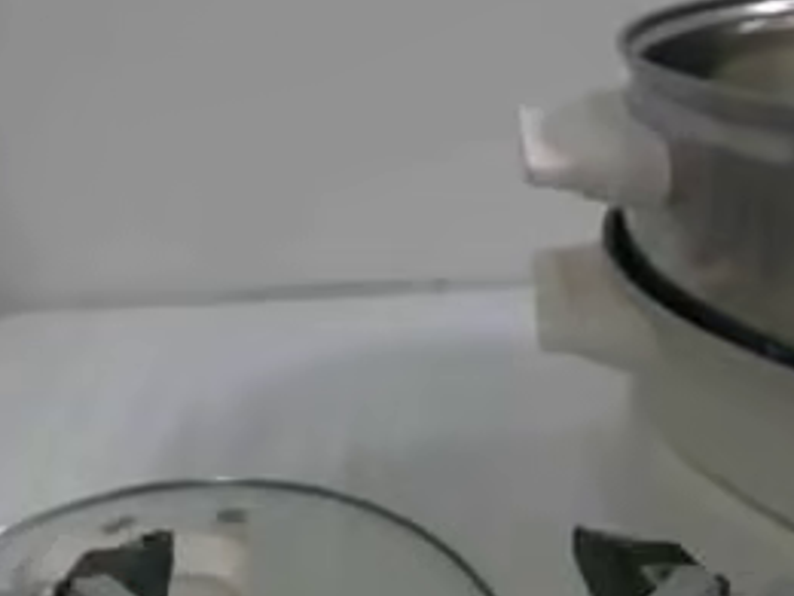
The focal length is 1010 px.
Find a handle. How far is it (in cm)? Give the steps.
Pixel: (597, 151)
Opposite edges: (523, 148), (667, 148)
Size in pixels = 667 - 523 = 144 px
Real size ~ 4.7 cm
Distance from the camera = focal length * real size / size in pixels = 1010 * 4.7 / 144 = 33.0 cm
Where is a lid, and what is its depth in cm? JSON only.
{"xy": [303, 566], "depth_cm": 44.6}
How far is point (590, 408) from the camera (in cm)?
55.6
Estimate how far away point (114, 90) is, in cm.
69.0
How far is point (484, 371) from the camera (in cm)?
60.4
